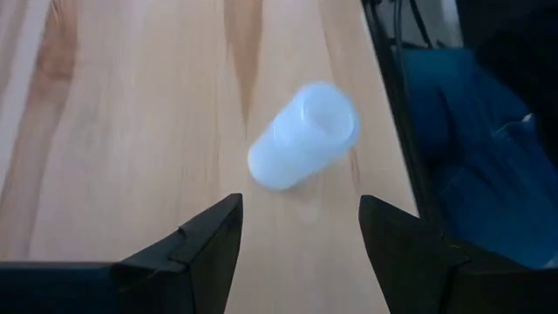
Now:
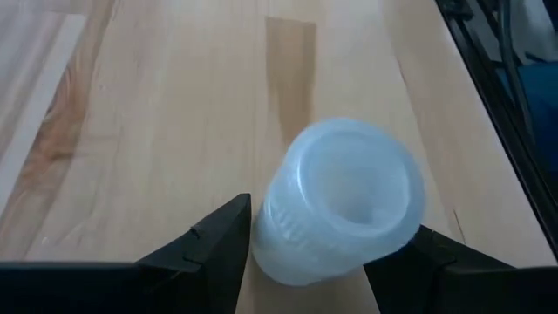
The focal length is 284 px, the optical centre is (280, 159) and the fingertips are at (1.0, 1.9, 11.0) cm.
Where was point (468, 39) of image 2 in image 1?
[375, 19]
